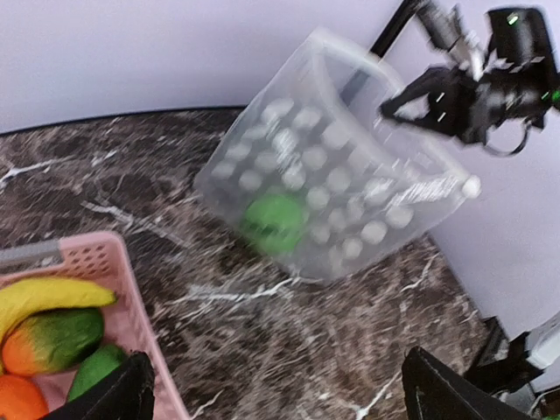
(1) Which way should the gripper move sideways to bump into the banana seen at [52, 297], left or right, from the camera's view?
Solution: left
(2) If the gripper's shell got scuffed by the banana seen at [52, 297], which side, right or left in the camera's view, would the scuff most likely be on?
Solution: left
